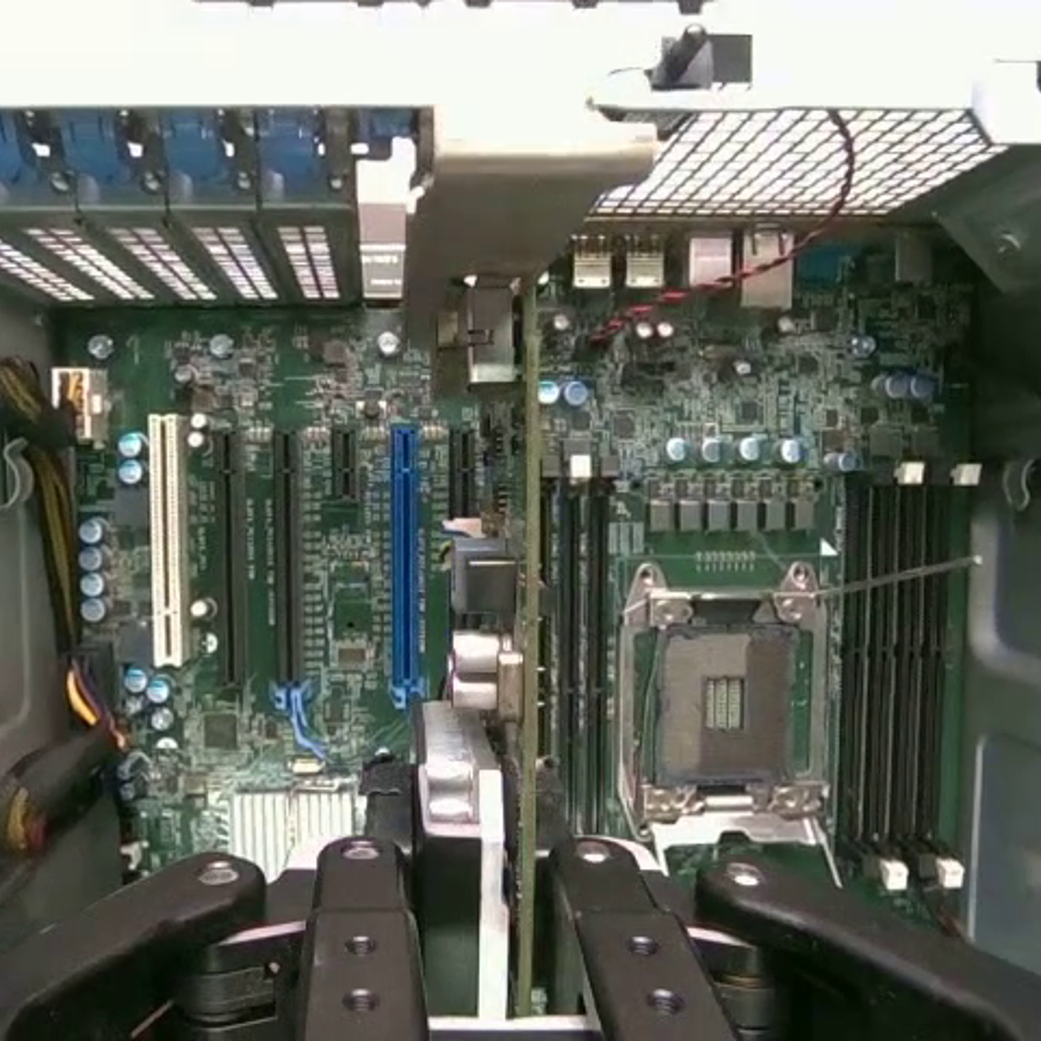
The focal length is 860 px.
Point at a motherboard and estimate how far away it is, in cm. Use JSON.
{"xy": [287, 467], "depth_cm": 29.4}
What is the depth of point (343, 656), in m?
0.304
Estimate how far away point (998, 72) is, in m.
0.167
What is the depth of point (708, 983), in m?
0.078
